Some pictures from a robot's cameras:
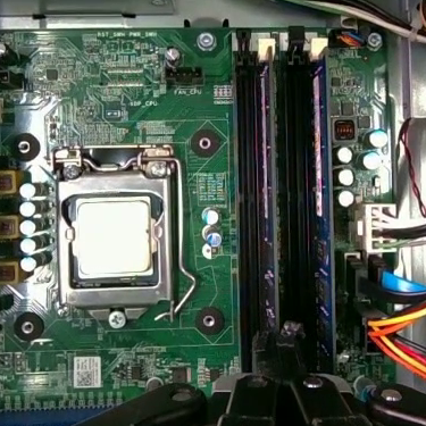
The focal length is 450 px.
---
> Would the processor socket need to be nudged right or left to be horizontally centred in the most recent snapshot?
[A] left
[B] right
B
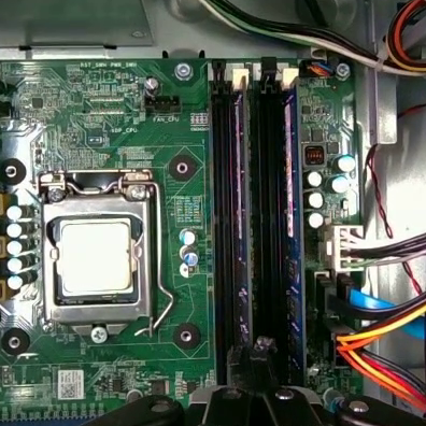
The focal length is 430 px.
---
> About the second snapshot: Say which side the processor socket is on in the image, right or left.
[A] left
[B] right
A
